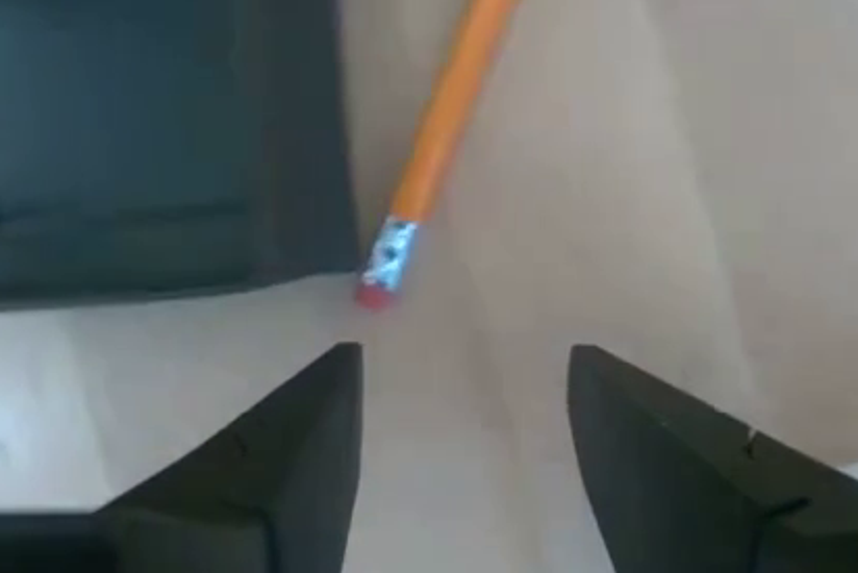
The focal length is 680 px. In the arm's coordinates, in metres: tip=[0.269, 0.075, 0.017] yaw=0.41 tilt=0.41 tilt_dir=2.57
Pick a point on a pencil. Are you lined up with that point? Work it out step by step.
Pencil: pixel (446, 94)
Spot straight below the gripper: (496, 358)
Error right in the image ≈ -0.010 m
Error up in the image ≈ 0.053 m
Image right, in the arm's axes = (cos(yaw), sin(yaw)) = (cos(0.41), sin(0.41)) = (0.917, 0.399)
Image up, in the arm's axes = (-sin(yaw), cos(yaw)) = (-0.399, 0.917)
Move = error right · image right + error up · image up = -0.010 · (0.917, 0.399) + 0.053 · (-0.399, 0.917) = (-0.030, 0.045) m
Goal = tip + move = (0.269, 0.075) + (-0.030, 0.045) = (0.239, 0.120) m
Distance to move = √((-0.030)² + 0.045²) = 0.054 m
Lined up (within 0.02 m)? 0.054 ≥ 0.02, so no
